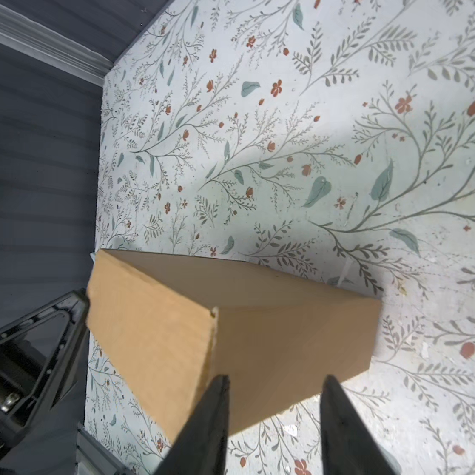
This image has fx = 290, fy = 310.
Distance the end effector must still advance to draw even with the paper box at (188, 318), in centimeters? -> 2.7 cm.
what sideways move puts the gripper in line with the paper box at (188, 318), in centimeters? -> Left: 3.7 cm.
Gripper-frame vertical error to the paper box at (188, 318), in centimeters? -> Up: 0.5 cm.
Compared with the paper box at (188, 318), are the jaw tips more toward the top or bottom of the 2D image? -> Bottom.
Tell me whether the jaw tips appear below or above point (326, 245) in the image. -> Below.
